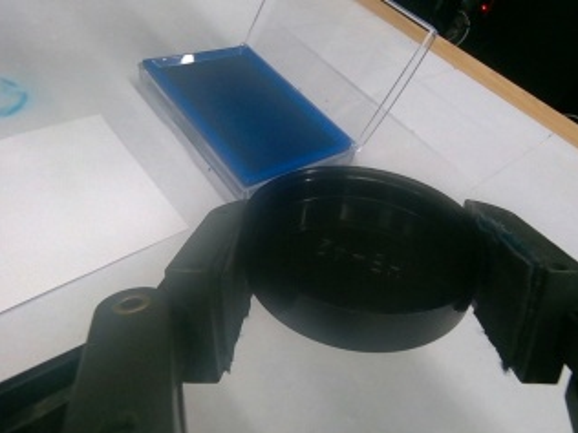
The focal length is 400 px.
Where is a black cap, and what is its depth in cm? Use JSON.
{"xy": [359, 265], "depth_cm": 8.2}
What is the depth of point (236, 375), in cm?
16.4
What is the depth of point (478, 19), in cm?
166.6
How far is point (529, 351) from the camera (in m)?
0.066
